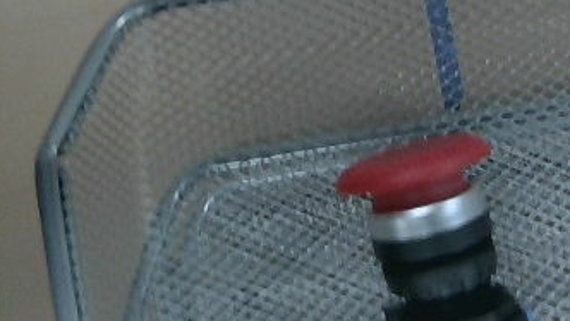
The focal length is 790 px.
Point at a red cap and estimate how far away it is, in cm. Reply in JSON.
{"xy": [419, 174], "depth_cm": 23.0}
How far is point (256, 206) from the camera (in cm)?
35.6
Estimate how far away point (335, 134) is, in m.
0.366
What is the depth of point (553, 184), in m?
0.358
